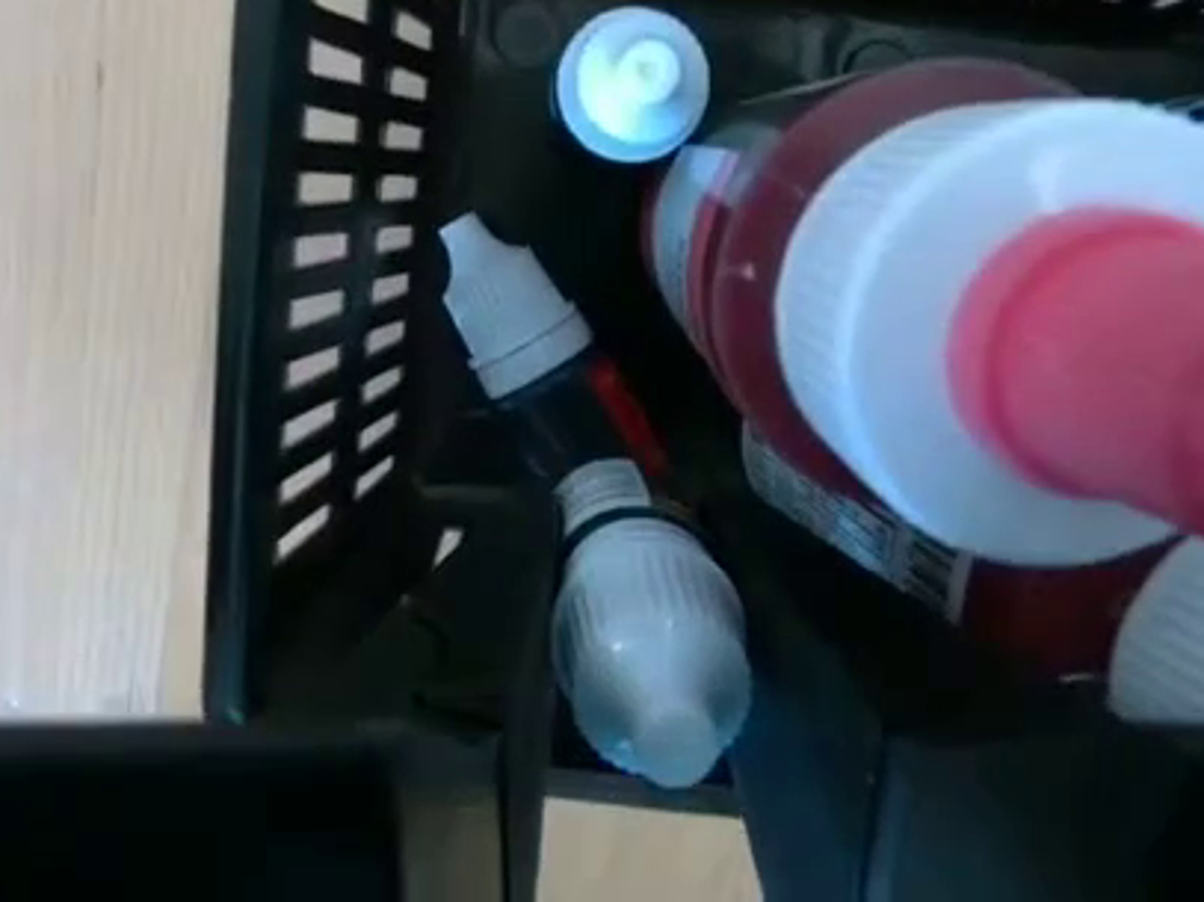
- required jaw opening for the white cap at 631,69: 1.8 cm
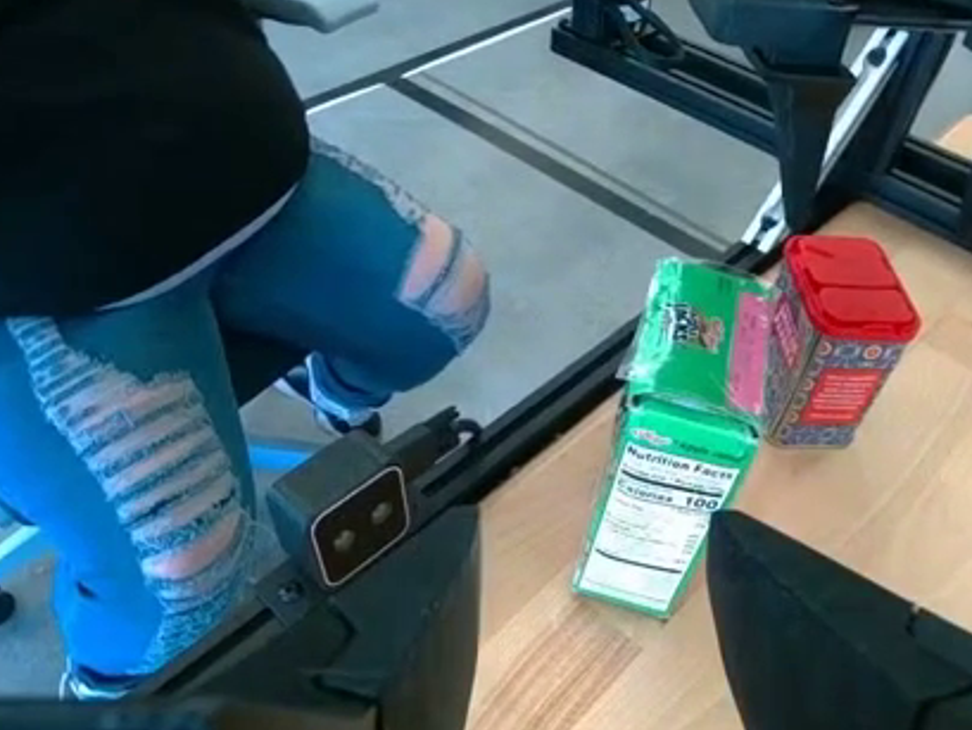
- required jaw opening for the green cereal box: 4.2 cm
